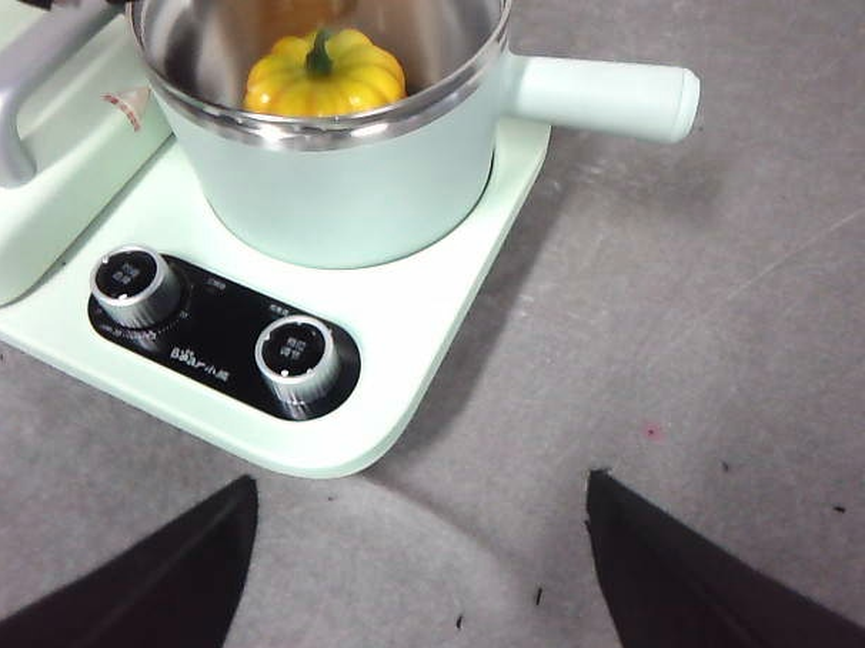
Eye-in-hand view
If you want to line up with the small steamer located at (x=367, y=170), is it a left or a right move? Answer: Left!
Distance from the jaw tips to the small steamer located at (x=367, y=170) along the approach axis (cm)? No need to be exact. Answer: Close to 15 centimeters.
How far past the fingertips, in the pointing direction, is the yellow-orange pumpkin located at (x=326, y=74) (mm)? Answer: Something like 220 millimeters.
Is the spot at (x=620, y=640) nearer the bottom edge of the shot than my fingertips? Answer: Yep.
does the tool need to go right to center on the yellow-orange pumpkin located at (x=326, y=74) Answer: nope
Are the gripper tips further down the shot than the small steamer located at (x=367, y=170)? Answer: Yep.
